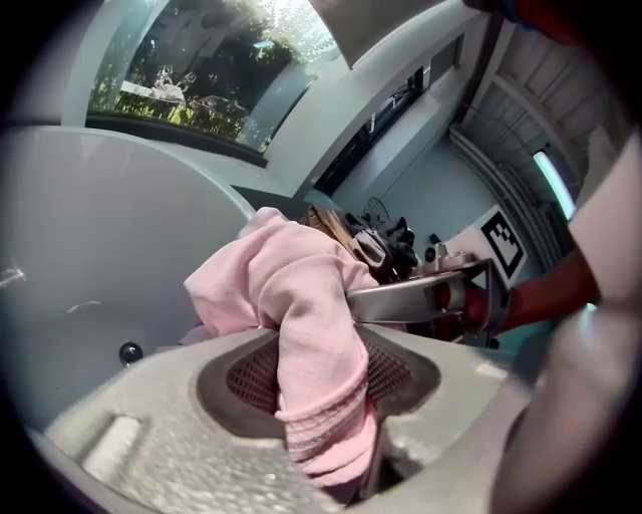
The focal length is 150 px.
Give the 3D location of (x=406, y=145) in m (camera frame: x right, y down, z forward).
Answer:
(0.791, -0.964, 1.104)

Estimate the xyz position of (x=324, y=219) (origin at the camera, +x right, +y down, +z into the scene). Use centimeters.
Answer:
(1.1, -8.0, 38.5)

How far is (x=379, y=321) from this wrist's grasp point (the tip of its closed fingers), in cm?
3.7

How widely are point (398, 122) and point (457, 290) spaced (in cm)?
167.4

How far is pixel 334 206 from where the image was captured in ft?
4.336

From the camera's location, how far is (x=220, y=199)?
8.52 inches

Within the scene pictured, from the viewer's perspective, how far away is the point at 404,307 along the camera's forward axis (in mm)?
98

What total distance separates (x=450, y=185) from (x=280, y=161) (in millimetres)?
2895

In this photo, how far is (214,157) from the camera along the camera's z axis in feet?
1.595

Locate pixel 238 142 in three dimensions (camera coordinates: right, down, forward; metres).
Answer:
(-0.434, -0.575, 0.641)

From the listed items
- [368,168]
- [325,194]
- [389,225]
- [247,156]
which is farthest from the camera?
[325,194]

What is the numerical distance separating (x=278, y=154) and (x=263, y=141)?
0.157 metres

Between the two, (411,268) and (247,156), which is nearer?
(411,268)

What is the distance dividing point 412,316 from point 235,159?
2.774 feet

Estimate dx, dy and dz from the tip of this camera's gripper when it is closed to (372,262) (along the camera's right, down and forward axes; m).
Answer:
(0.126, -0.022, 0.265)

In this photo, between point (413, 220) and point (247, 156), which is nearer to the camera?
point (247, 156)

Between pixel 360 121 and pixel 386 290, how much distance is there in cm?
77.0

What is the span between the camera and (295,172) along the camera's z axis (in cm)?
67.7

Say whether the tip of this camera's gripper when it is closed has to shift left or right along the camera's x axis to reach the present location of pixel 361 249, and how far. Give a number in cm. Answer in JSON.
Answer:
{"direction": "right", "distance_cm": 10.1}

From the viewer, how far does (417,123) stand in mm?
988

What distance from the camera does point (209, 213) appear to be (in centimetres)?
21.4

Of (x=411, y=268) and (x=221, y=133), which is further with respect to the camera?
(x=221, y=133)

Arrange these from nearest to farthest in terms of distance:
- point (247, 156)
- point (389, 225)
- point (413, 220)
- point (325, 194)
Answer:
point (389, 225)
point (247, 156)
point (325, 194)
point (413, 220)

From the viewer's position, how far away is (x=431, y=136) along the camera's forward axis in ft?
4.381

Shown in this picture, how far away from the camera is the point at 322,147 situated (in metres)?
0.595

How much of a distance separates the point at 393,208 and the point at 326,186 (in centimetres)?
167.4
